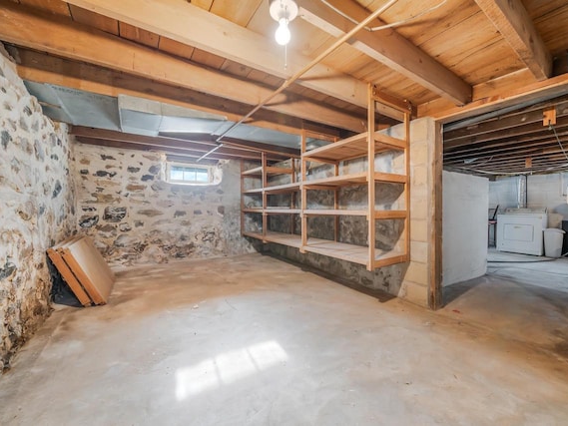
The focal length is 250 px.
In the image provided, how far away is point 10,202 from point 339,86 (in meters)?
2.59

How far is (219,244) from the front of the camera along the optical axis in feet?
16.3

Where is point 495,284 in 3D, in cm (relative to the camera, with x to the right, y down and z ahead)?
(283, 96, 330)

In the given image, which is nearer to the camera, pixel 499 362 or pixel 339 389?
pixel 339 389

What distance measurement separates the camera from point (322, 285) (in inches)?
125

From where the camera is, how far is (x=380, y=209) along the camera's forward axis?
116 inches

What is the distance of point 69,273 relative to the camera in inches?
97.3

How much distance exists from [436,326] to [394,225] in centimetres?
108

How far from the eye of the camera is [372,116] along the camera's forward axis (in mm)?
2238

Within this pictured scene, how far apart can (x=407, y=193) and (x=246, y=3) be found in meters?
2.16

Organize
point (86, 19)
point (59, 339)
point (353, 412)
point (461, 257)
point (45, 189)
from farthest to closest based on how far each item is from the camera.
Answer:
point (461, 257)
point (45, 189)
point (59, 339)
point (86, 19)
point (353, 412)

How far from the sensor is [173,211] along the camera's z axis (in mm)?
4557

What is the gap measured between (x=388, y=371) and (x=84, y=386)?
1.76m

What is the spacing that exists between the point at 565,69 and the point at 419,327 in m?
2.19

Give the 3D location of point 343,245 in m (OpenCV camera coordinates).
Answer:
(0.79, 0.44, 3.28)

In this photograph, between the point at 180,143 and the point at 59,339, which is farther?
the point at 180,143

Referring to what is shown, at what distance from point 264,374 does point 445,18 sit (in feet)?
7.63

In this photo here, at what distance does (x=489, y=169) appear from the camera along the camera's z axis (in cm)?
606

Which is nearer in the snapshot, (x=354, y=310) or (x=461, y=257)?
(x=354, y=310)

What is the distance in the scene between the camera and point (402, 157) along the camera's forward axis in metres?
2.67

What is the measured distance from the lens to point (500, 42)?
1598mm

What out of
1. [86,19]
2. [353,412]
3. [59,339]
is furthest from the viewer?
[59,339]

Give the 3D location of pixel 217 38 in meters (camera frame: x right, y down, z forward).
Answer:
(-0.40, -1.04, 1.49)
